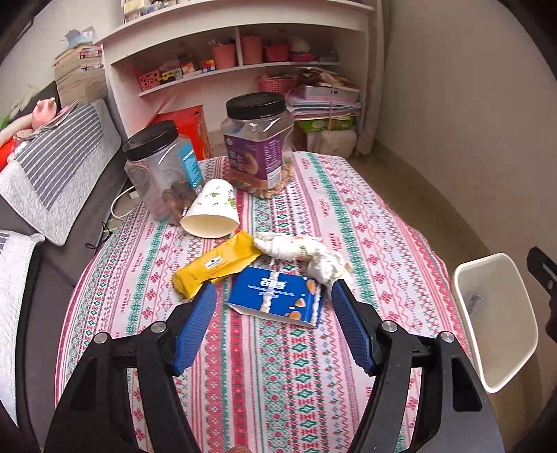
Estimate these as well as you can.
Ranking the point at (365, 244) and the patterned cloth at (296, 383) by depth, the farther comes out as the point at (365, 244).
Ranking the crumpled white tissue at (306, 253) and the blue snack box at (276, 301) by depth, the farther comes out as the crumpled white tissue.
Ranking the point at (407, 105) and the yellow wrapper at (217, 265) by depth, the farther comes out as the point at (407, 105).
Ranking the point at (213, 260) and the point at (417, 124) by depth, the farther comes out as the point at (417, 124).
